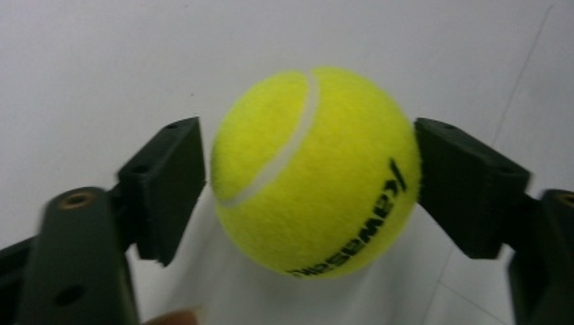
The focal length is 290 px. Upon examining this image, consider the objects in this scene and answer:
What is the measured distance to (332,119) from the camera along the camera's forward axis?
0.235 ft

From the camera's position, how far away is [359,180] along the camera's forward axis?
0.225 ft

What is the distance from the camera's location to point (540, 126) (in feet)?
0.51

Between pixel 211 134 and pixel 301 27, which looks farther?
pixel 301 27

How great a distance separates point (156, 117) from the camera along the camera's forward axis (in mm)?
135

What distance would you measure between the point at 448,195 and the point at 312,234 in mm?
45

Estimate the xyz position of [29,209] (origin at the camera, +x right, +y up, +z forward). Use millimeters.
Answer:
(-102, -19, 116)

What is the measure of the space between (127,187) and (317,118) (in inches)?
1.92

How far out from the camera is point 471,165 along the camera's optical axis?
7.6 cm

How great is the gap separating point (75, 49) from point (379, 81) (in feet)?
0.50

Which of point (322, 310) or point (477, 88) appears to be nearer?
point (322, 310)

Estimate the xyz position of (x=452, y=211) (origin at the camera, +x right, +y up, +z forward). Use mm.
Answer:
(49, -14, 84)

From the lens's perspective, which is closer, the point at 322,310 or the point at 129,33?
the point at 322,310

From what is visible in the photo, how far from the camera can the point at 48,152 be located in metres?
0.12

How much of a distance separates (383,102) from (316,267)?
0.05m

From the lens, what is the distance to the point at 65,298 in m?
0.05

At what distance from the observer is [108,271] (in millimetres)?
52
